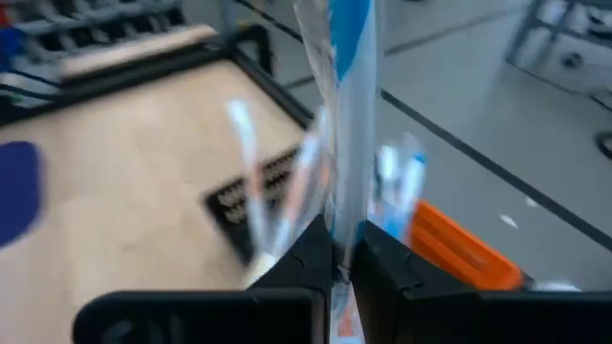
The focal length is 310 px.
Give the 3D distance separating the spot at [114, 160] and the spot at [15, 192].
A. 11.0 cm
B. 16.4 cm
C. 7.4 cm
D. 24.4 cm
A. 11.0 cm
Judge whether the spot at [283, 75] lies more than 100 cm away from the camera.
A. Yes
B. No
A. Yes
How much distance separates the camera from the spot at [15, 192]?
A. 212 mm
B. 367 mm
B. 367 mm
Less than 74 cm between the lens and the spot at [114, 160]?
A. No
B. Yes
B. Yes
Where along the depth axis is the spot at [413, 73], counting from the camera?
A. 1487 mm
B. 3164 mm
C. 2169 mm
C. 2169 mm
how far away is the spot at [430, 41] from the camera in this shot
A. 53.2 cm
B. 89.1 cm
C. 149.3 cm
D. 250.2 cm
D. 250.2 cm
